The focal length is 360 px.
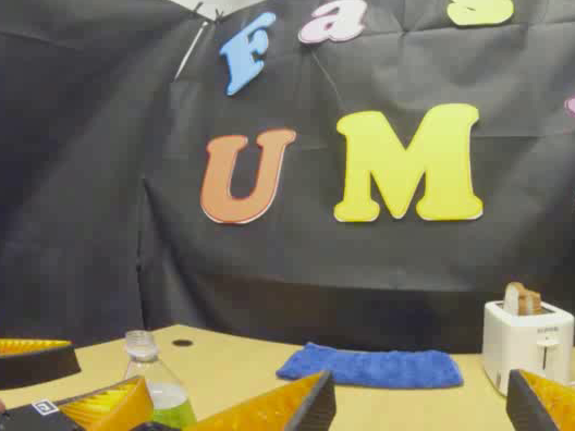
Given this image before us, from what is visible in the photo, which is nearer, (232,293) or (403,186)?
(403,186)

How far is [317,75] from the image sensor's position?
0.975 m

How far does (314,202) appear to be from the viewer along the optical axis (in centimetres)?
88.1

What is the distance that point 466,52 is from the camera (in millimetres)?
739

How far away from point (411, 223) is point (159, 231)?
0.859 metres

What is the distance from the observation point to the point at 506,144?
25.11 inches

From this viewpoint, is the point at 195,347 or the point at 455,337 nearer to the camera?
the point at 455,337

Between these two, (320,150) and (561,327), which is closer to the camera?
(561,327)

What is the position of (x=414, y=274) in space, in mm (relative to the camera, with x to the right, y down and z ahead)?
(274, 150, 716)

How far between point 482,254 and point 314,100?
66.4cm

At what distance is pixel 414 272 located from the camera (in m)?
0.717

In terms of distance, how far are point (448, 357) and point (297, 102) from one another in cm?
86.2

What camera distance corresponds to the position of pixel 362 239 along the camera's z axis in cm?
79.7

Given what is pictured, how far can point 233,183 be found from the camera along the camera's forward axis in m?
1.040

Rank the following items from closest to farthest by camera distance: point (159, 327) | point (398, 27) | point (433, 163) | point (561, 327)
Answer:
point (561, 327) < point (433, 163) < point (398, 27) < point (159, 327)

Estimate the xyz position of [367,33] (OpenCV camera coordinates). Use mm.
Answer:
(190, -639, 925)

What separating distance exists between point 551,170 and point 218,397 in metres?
0.828

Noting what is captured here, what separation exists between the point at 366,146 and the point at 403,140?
0.314 ft

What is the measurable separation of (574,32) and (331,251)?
0.927 metres

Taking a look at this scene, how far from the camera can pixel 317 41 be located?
1.014m

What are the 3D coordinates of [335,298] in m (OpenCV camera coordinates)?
(0.107, 0.223, 0.801)

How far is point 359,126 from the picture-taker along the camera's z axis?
0.861 meters

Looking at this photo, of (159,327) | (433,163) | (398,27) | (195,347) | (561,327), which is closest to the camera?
(561,327)
